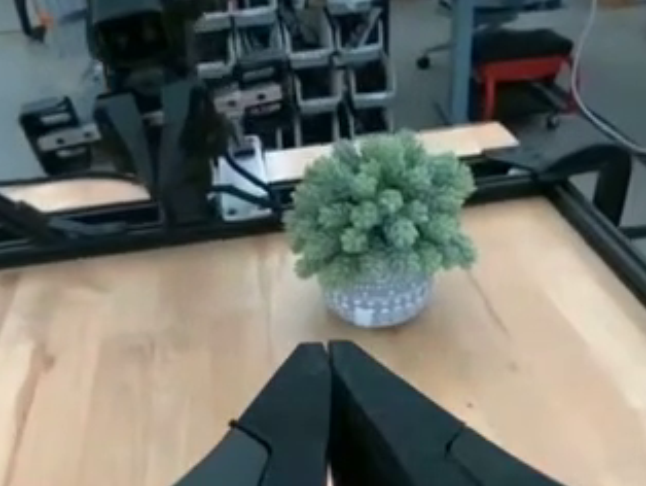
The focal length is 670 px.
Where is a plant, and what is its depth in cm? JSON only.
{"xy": [381, 196], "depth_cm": 46.1}
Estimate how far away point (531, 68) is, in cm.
246.1
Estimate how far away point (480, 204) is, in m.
0.661
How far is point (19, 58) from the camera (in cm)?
384.7
